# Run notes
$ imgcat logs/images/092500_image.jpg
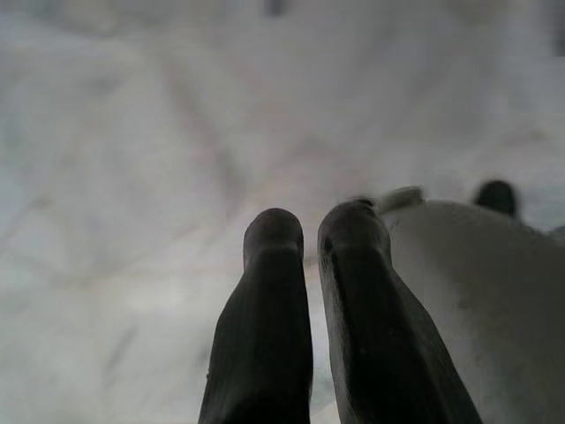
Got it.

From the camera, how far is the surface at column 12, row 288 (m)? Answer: The photo places the surface at column 12, row 288 at a depth of 0.761 m.
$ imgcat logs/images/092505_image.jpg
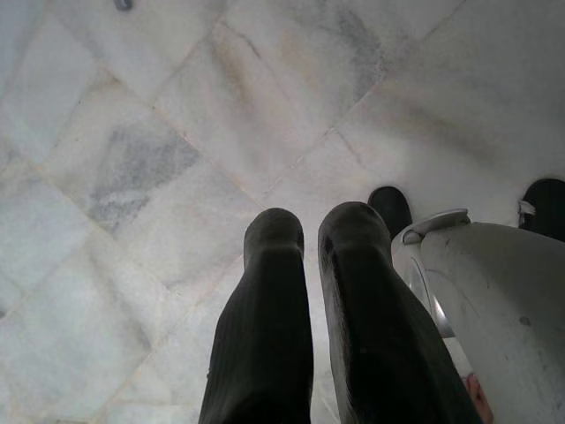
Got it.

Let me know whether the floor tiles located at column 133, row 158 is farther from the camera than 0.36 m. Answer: Yes
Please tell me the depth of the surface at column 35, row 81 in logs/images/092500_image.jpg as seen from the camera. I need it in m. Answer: Looking through the camera, the surface at column 35, row 81 in logs/images/092500_image.jpg is about 0.790 m away.
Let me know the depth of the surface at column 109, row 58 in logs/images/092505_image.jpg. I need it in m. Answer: The surface at column 109, row 58 in logs/images/092505_image.jpg lies at roughly 0.649 m from the camera.
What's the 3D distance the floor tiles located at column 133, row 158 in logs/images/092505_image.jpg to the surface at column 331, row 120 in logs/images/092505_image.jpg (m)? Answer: Measured point to point, the floor tiles located at column 133, row 158 in logs/images/092505_image.jpg and the surface at column 331, row 120 in logs/images/092505_image.jpg are 0.366 m apart.
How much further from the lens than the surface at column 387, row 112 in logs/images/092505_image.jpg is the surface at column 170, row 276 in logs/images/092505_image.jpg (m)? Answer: The surface at column 170, row 276 in logs/images/092505_image.jpg is farther from the camera than the surface at column 387, row 112 in logs/images/092505_image.jpg by 0.089 m.
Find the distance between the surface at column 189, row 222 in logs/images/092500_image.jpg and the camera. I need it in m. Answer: The range from the camera to the surface at column 189, row 222 in logs/images/092500_image.jpg is 0.632 m.
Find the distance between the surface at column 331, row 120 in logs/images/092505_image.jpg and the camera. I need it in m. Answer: The surface at column 331, row 120 in logs/images/092505_image.jpg has a depth from the camera of 0.601 m.
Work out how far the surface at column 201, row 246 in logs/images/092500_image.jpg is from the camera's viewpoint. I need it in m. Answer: Seen from the camera, the surface at column 201, row 246 in logs/images/092500_image.jpg lies at a depth of 0.631 m.
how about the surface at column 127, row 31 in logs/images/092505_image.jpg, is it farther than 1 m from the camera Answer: No
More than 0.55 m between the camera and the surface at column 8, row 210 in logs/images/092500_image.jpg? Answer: Yes
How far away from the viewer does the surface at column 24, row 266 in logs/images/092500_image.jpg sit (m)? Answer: Looking through the camera, the surface at column 24, row 266 in logs/images/092500_image.jpg is about 0.755 m away.
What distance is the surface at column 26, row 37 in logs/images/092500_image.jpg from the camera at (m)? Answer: The surface at column 26, row 37 in logs/images/092500_image.jpg lies at roughly 0.796 m from the camera.
